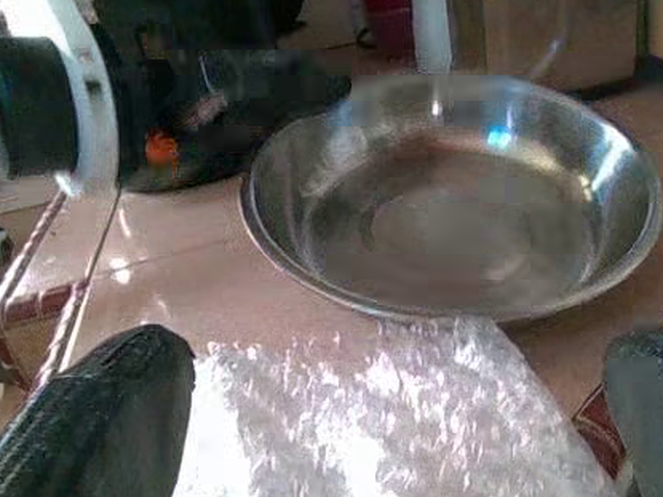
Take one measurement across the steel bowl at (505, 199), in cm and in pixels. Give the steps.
True size ≈ 15.8 cm
Edge pixels: (244, 191), (662, 204)
Size in the image = sqrt((662 - 244)^2 + (204 - 191)^2) = 418 px
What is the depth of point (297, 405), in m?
0.172
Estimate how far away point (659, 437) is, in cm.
8.5
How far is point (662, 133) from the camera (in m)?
0.367
